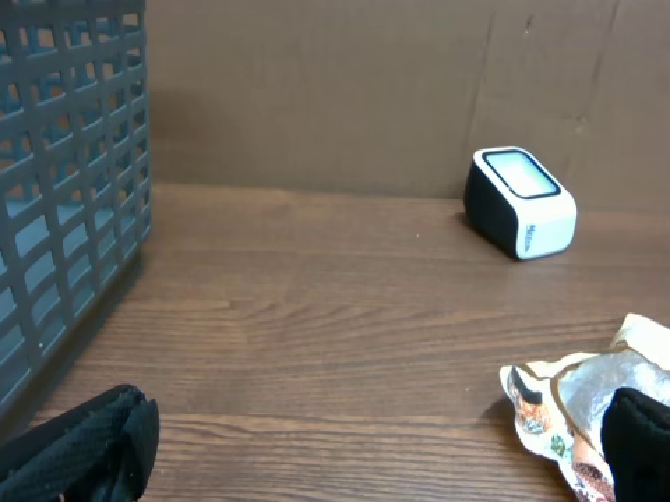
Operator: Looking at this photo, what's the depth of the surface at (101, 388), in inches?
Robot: 12.5 in
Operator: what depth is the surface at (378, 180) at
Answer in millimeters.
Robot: 621 mm
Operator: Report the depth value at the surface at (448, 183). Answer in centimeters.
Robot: 61.8 cm
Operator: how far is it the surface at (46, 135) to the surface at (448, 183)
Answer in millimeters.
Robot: 474 mm
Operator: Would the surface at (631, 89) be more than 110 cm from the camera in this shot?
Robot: no
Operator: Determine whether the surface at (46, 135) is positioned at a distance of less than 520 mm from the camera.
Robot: yes
